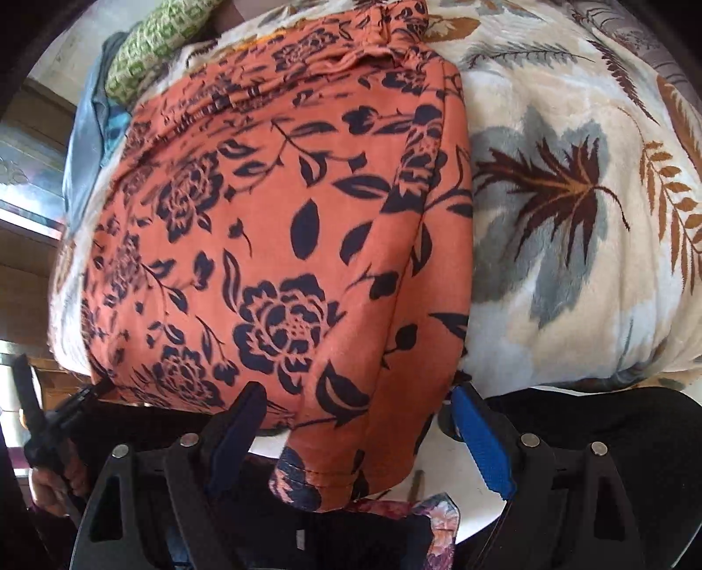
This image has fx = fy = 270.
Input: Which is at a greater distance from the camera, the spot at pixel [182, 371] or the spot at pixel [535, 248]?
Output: The spot at pixel [182, 371]
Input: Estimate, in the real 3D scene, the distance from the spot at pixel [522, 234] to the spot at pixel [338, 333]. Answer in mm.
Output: 98 millimetres
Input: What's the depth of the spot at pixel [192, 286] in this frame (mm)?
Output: 156 millimetres
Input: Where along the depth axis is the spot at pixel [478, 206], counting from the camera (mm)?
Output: 109 millimetres
